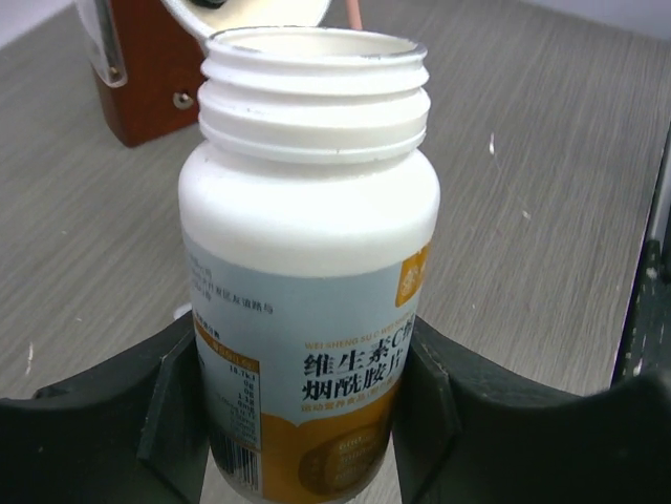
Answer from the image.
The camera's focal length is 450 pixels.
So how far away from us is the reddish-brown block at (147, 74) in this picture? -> 0.392 m
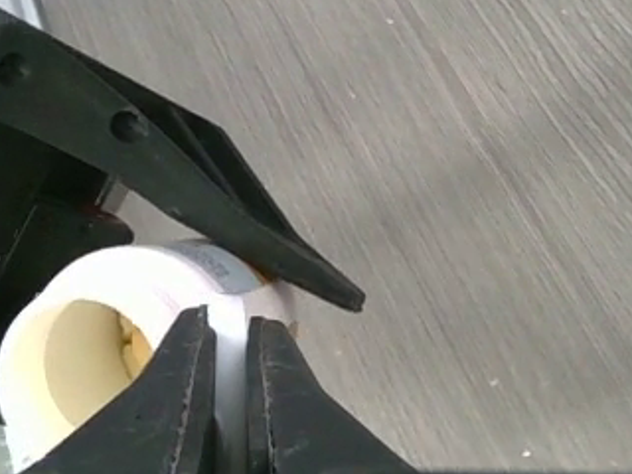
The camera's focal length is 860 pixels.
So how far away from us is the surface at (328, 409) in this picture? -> 0.098 m
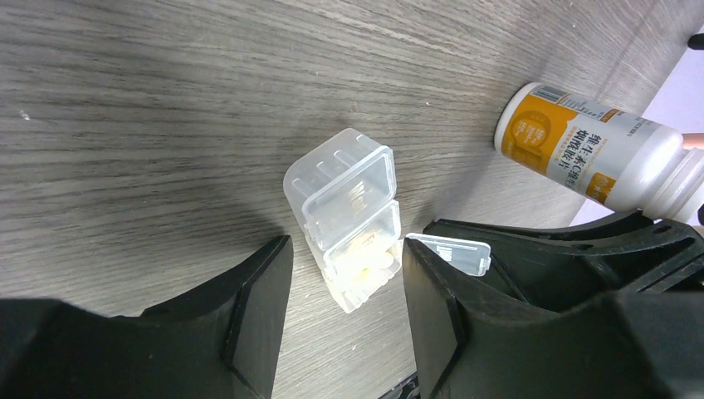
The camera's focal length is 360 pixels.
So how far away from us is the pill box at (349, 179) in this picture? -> 0.121 m
